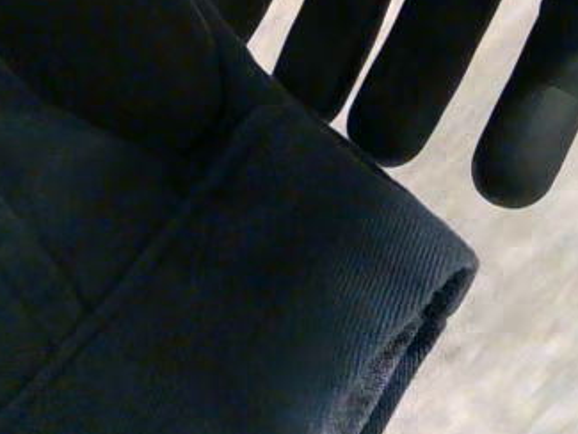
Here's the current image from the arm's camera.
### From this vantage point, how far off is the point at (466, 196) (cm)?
56.3

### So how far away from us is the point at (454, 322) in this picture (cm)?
55.3

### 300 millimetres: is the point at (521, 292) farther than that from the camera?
yes

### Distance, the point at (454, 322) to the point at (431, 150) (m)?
0.142

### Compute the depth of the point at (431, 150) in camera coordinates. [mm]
581

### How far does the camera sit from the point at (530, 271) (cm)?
53.4

